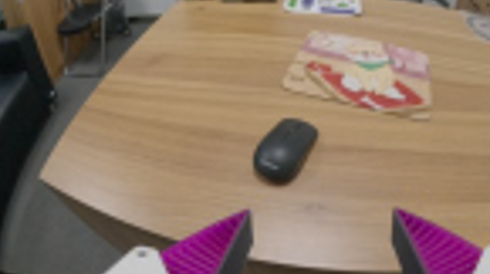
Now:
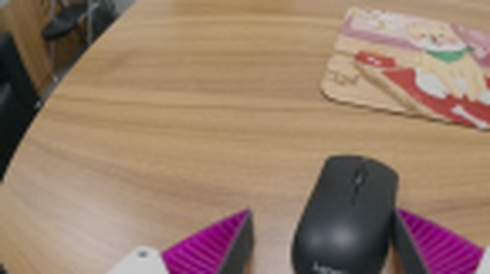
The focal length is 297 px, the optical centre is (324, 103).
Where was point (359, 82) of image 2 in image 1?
[305, 80]
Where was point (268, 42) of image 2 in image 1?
[254, 53]
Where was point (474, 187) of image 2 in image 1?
[363, 141]
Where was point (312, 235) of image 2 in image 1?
[263, 151]
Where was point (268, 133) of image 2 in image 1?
[249, 105]
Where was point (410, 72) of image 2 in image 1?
[340, 75]
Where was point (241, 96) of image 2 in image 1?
[235, 85]
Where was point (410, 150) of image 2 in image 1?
[327, 118]
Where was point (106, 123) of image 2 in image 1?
[150, 98]
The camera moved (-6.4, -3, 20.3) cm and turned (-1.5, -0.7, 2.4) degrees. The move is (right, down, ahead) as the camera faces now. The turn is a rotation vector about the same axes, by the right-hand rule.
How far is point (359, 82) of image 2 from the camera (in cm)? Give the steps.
In image 1: (305, 80)
Lens distortion: small
Without the rotation = (305, 80) rotated by (1.5, 0.7, -2.4) degrees = (307, 73)
Parallax in x = 307 − 359 = -52 px
Pixels from centre = 307 − 324 = -17 px
Depth = (focal length × move right − pixels from centre × move ahead) / parallax = (297 × (-6.4) − (-17) × 20.3) / (-52) = (-1900.8 − (-345.1)) / (-52) = -1555.7 / (-52) = 29.9 cm
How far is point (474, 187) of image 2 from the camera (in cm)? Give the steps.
In image 1: (363, 141)
Lens distortion: too large to triangulate
Estimated depth ≈ 22.2 cm
